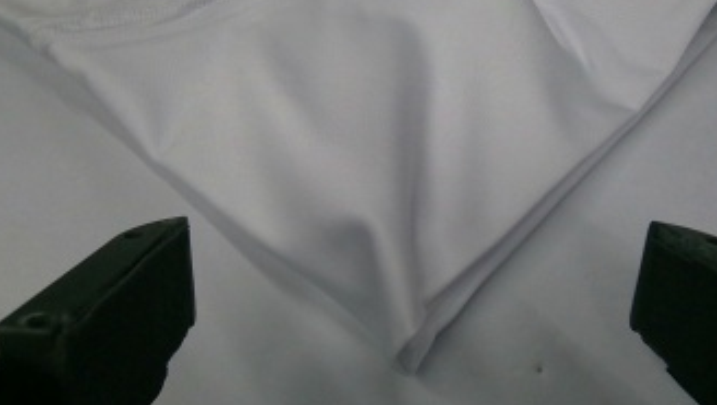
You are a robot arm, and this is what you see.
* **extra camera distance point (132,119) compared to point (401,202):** 2 inches.
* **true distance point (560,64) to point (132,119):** 6 inches.
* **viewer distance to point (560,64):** 6 inches.
